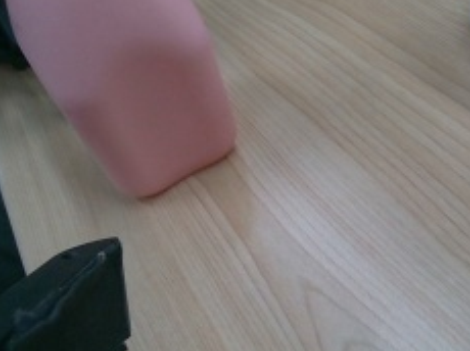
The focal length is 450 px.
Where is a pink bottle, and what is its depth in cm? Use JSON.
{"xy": [113, 39], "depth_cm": 15.4}
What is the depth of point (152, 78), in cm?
17.0
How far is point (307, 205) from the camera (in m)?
0.203
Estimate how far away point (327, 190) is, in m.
0.206
